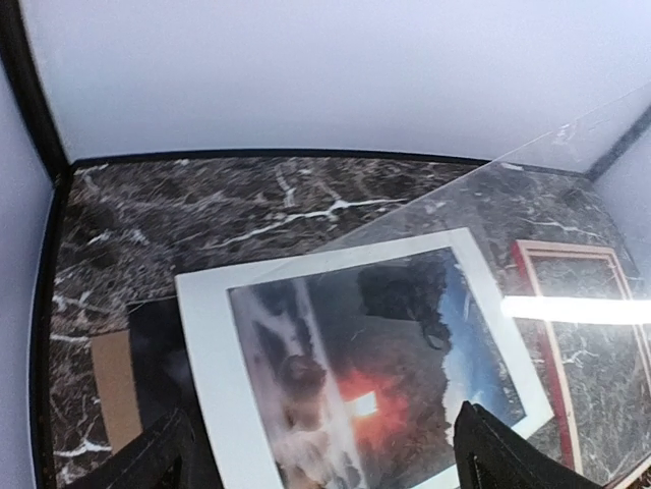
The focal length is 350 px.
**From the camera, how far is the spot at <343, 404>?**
It's 318 mm away.

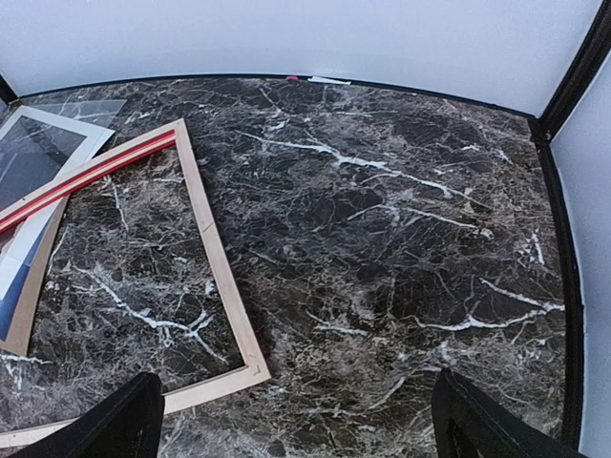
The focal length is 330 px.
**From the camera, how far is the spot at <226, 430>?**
It's 253 mm away.

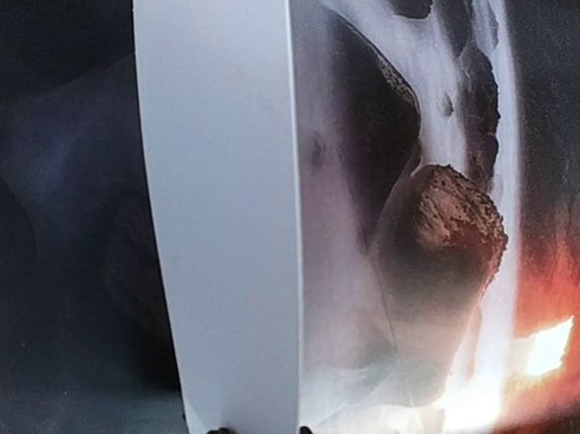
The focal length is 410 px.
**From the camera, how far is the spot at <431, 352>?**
It's 118 mm away.

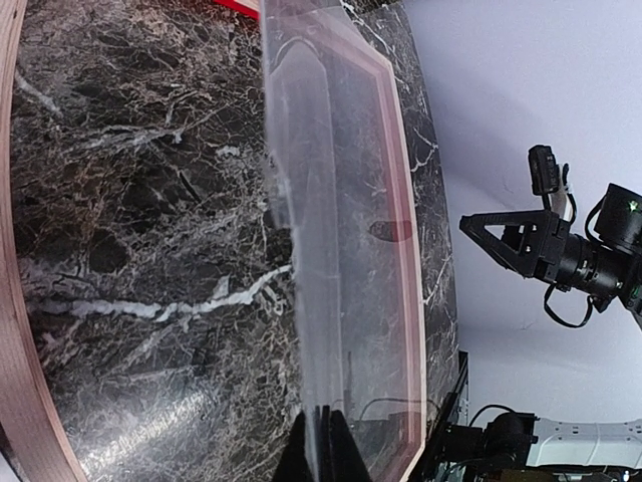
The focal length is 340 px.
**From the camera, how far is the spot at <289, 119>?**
It's 207 mm away.

